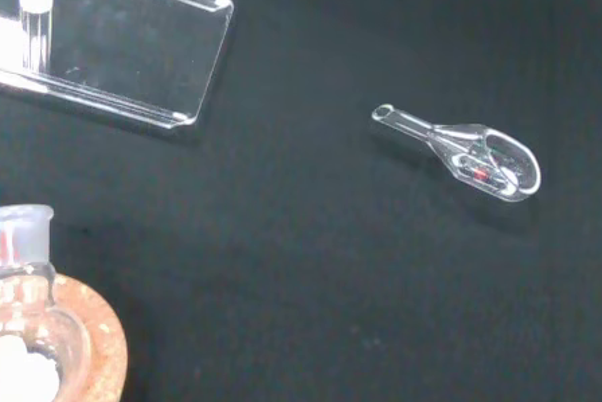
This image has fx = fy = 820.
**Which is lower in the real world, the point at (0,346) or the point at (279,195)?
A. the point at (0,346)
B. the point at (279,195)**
B

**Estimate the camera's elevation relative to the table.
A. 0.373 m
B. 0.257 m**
A

